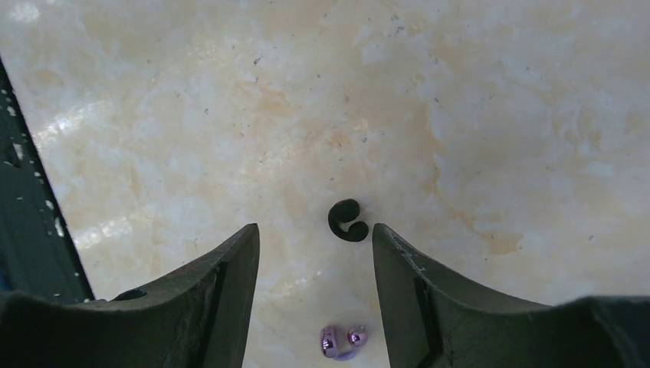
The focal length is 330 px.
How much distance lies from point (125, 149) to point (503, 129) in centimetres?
24.3

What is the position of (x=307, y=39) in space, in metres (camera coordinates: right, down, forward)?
(-0.011, -0.089, 0.201)

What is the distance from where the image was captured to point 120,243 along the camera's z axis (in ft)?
0.768

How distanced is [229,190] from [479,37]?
176 mm

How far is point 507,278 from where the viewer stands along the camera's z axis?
19.4cm

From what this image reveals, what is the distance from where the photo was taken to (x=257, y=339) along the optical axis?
22.3cm

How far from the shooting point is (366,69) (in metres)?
0.197

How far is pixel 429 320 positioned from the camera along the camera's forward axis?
2.89 inches

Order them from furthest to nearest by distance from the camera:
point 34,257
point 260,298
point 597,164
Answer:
point 34,257 → point 260,298 → point 597,164

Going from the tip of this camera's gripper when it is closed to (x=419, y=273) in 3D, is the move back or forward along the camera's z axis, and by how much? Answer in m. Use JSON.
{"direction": "back", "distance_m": 0.059}

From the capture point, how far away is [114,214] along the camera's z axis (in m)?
0.233

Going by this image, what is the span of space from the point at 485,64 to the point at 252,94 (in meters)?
0.139

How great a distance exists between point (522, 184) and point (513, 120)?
37 millimetres

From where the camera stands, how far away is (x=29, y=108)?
23.7 centimetres

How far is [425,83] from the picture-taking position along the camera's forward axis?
0.630 feet

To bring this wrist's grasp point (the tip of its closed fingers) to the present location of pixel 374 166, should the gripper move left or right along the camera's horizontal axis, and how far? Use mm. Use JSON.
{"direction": "right", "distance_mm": 34}

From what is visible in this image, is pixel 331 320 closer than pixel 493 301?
No

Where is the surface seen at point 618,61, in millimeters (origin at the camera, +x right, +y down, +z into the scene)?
(157, -67, 175)

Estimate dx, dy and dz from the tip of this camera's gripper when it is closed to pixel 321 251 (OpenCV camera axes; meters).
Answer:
(0.002, 0.021, 0.062)

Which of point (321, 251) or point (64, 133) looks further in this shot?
point (64, 133)

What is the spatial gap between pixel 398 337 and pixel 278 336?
0.466ft

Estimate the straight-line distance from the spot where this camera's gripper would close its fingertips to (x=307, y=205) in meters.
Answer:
0.061

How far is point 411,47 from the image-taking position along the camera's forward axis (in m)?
0.191

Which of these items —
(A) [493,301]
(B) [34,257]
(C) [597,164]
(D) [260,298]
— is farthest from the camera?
(B) [34,257]

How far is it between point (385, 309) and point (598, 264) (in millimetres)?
146

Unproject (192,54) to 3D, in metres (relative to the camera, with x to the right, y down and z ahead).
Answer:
(-0.086, -0.086, 0.213)

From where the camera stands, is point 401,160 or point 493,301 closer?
point 493,301
